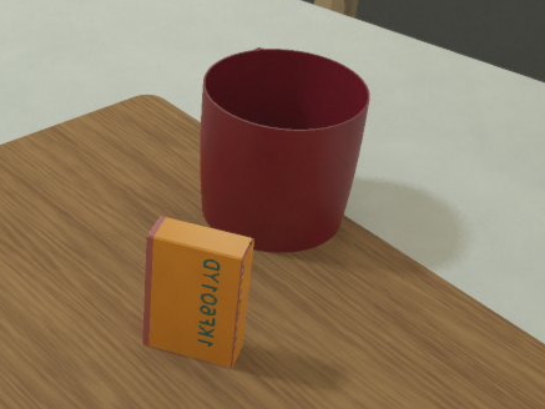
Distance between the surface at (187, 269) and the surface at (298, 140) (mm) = 102
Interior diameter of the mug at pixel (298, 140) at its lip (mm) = 87
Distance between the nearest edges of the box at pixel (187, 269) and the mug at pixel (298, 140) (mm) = 75
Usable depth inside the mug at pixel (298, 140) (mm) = 75
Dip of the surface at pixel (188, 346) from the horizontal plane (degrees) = 90
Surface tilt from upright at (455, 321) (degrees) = 90
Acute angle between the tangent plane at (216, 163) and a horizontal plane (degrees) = 87
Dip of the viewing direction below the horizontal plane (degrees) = 34
